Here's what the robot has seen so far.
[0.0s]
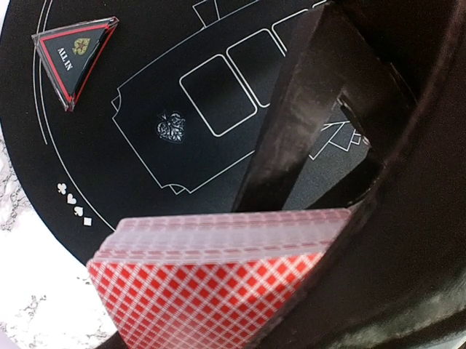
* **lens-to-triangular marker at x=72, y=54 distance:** 12.5 cm.
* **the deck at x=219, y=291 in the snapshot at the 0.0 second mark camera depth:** 4.5 cm.
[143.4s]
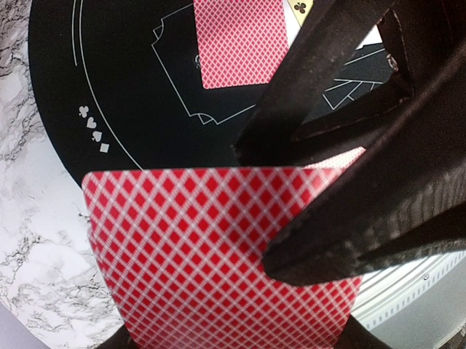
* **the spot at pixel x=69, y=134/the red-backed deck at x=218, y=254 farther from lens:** The spot at pixel x=69, y=134.
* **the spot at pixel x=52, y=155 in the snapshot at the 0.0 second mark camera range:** 14.6 cm.
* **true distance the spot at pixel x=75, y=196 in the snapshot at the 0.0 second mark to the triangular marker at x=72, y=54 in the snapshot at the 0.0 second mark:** 10.3 cm.
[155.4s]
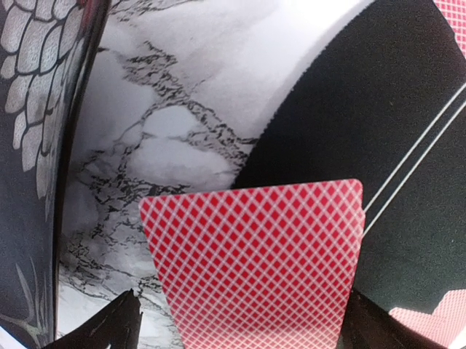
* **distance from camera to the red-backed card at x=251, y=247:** 6.6 cm.
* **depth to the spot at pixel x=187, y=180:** 8.1 cm.
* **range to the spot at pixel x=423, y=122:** 6.9 cm.
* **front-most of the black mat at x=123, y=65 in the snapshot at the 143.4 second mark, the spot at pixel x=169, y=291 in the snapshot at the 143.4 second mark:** The spot at pixel x=169, y=291 in the snapshot at the 143.4 second mark.
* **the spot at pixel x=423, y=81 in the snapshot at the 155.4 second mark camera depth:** 6.5 cm.
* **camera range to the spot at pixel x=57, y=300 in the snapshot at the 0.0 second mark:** 18.5 cm.
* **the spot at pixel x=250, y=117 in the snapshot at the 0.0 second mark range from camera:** 15.6 cm.
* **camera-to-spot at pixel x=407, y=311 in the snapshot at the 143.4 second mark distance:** 29.4 cm.
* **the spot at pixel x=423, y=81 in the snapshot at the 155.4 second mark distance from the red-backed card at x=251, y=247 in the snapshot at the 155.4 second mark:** 8.1 cm.
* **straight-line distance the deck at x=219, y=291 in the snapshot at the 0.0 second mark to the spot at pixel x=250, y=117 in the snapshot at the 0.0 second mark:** 12.8 cm.
